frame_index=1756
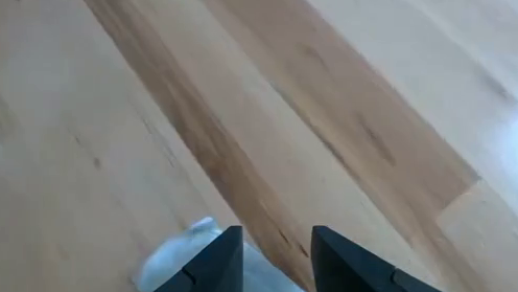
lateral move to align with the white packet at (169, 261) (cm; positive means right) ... -3.8
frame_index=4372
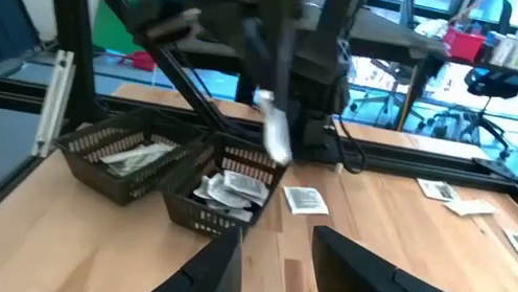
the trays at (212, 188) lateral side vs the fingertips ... left
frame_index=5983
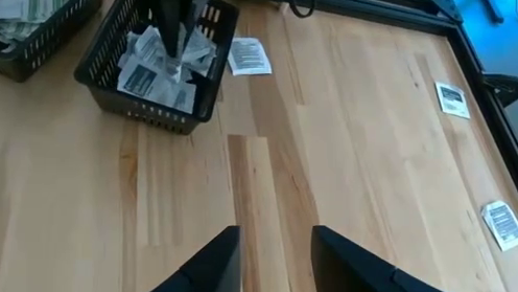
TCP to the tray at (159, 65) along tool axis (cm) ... 26.0
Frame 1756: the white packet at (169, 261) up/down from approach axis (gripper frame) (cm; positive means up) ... -1.0
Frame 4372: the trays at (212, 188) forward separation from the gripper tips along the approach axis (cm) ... 31.0
